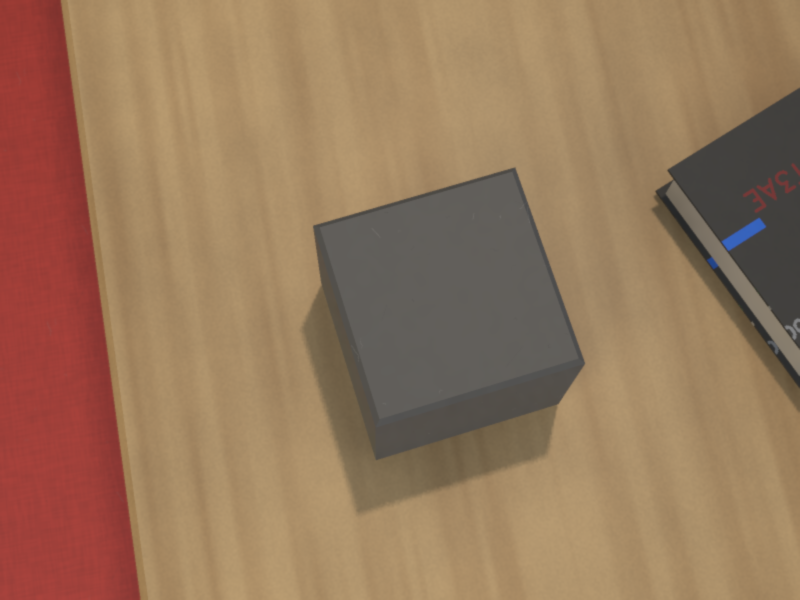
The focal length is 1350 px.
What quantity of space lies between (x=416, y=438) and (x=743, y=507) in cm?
7.9

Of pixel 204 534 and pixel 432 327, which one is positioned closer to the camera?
pixel 432 327

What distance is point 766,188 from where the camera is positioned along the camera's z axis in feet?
1.040

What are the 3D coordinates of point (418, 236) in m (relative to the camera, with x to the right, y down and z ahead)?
(0.004, -0.013, 0.283)

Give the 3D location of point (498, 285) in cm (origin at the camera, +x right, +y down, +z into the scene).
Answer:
(2.1, -0.3, 28.0)

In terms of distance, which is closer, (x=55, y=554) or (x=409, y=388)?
(x=409, y=388)

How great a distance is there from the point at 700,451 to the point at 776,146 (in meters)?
0.075

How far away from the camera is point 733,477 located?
31.6 cm

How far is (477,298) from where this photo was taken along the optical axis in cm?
27.9

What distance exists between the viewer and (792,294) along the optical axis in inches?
12.21

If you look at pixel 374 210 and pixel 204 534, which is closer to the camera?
pixel 374 210

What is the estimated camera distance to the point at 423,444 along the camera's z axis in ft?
1.029

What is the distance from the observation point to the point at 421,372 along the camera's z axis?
27.5 cm

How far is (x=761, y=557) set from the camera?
1.020ft

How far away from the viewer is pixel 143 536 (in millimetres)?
310

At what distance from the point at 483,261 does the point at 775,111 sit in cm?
9.1

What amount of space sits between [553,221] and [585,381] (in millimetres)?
41

